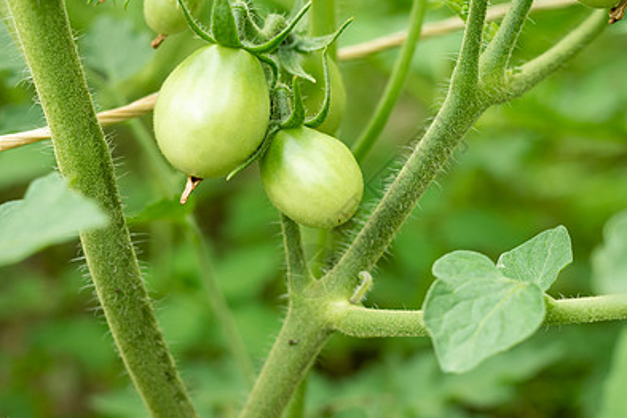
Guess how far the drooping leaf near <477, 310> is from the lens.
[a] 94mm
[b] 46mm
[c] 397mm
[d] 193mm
c
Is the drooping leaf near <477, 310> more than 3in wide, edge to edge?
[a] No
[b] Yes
a
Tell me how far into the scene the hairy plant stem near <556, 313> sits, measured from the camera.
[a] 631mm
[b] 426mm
b
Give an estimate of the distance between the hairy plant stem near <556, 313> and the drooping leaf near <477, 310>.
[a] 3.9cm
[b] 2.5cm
a
